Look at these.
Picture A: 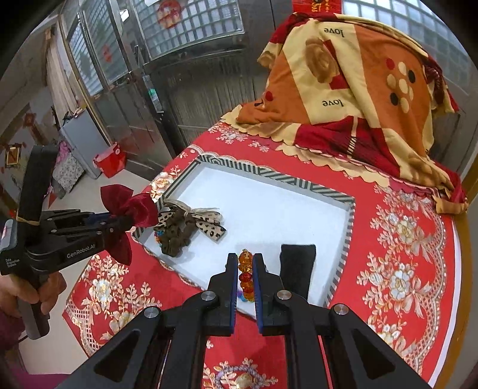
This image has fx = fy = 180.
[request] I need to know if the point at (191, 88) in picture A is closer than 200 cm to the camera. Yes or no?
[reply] yes
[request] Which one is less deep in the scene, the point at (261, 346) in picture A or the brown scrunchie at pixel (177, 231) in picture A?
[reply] point at (261, 346) in picture A
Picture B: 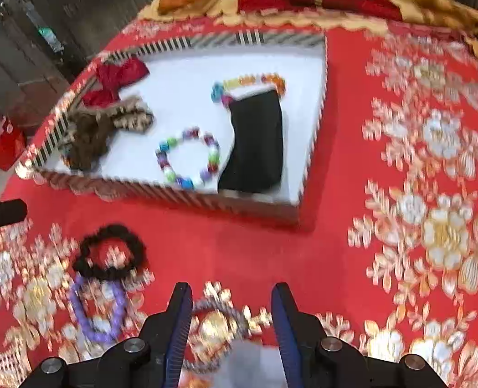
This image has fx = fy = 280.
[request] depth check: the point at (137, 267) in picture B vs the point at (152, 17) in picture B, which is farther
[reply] point at (152, 17) in picture B
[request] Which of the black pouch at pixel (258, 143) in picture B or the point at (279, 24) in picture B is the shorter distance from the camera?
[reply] black pouch at pixel (258, 143) in picture B
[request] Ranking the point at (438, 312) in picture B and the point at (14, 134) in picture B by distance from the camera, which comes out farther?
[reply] point at (14, 134) in picture B
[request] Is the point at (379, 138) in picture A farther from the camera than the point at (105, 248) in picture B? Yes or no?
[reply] yes
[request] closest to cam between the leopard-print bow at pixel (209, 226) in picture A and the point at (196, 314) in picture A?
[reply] point at (196, 314) in picture A
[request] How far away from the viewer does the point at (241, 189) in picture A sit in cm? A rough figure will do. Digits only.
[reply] 36
